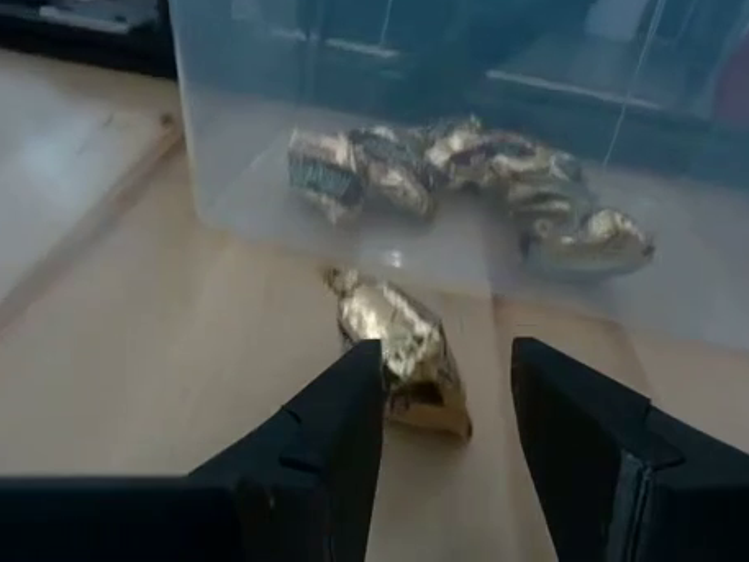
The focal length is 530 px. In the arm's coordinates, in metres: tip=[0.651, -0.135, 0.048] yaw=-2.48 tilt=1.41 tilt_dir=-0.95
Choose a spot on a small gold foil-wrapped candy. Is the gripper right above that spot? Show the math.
Small gold foil-wrapped candy: at (328, 177)
Going straight down, the gripper lands at: (412, 455)
Offset right in the picture ≈ -0.034 m
Offset up in the picture ≈ 0.098 m
Picture right, in the arm's axes = (cos(yaw), sin(yaw)) = (cos(-2.48), sin(-2.48)) = (-0.789, -0.614)
Picture up, in the arm's axes = (-sin(yaw), cos(yaw)) = (0.614, -0.789)
Move = offset right * picture right + offset up * picture up = -0.034 * (-0.789, -0.614) + 0.098 * (0.614, -0.789) = (0.087, -0.056) m
Goal = tip + move = (0.651, -0.135) + (0.087, -0.056) = (0.738, -0.191) m
Length of the move = sqrt(0.087^2 + (-0.056)^2) = 0.103 m
Lined up (within 0.02 m)? 0.103 >= 0.02, so no
